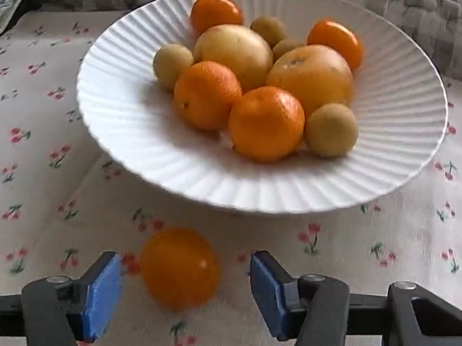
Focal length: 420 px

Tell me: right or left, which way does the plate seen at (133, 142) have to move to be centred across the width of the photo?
Right.
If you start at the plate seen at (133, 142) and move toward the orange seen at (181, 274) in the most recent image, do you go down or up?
Down.
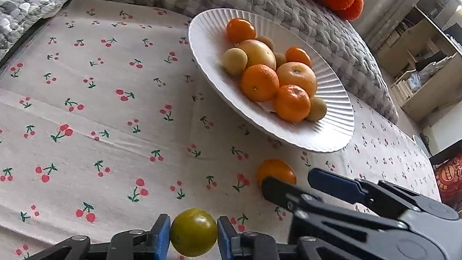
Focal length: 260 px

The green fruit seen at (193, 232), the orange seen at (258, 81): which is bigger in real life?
The orange.
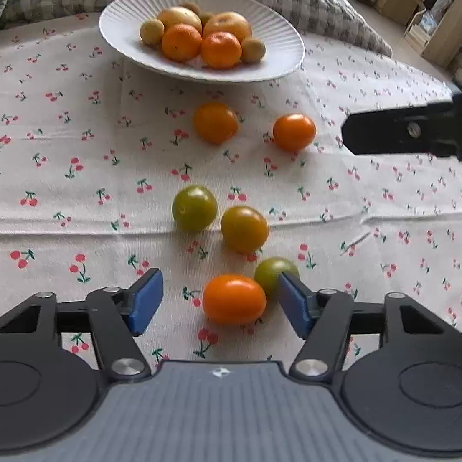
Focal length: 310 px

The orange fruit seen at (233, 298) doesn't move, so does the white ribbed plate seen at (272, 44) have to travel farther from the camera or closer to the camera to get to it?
Closer.
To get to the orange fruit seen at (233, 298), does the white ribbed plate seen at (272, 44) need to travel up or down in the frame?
Down.
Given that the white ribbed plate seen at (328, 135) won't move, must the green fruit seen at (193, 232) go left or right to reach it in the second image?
Right.
